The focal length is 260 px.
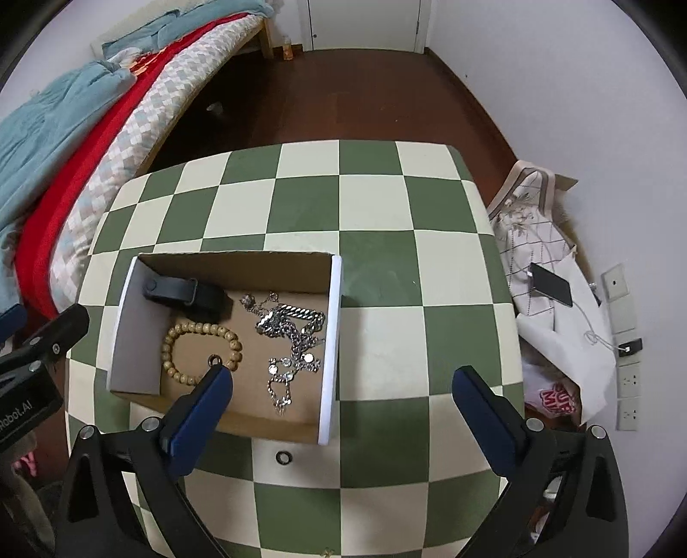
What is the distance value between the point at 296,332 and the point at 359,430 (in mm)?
98

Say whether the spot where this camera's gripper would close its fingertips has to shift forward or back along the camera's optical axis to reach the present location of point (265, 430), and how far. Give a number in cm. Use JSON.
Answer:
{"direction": "forward", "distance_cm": 2.2}

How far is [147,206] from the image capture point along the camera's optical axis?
28.6cm

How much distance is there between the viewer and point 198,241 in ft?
0.85

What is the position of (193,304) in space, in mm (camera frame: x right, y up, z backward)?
(-121, -10, -191)

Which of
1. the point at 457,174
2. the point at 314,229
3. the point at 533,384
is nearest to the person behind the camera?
the point at 314,229

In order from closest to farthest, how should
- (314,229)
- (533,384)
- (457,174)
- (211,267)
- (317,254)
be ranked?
(317,254) → (211,267) → (314,229) → (457,174) → (533,384)

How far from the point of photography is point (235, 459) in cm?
18.5

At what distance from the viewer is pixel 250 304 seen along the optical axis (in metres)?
0.23

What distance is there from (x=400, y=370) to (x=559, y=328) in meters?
0.49

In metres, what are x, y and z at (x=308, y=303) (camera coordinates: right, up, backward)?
(-0.029, -0.010, -0.232)

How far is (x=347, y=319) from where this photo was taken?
0.23 meters

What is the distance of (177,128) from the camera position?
1.05 meters

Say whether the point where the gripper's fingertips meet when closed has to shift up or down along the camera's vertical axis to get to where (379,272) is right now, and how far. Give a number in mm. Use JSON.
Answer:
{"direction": "up", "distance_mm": 54}

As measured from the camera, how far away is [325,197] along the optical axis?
27.5 cm

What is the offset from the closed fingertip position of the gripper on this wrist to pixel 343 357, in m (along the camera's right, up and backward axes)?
(0.000, -0.019, -0.088)

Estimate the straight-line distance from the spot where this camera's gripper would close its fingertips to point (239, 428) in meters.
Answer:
0.09

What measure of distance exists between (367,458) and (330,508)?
0.194ft

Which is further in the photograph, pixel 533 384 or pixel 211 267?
pixel 533 384

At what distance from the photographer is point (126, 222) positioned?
0.28m

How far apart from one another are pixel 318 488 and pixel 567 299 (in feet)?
2.16

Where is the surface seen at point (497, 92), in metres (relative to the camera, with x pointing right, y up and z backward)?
(0.709, 0.910, -0.789)

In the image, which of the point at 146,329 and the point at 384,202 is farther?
the point at 384,202

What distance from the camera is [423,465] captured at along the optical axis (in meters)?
0.18

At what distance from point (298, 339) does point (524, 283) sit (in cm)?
55.3

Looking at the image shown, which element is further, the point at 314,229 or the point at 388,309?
the point at 314,229

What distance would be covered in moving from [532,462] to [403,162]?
1.060ft
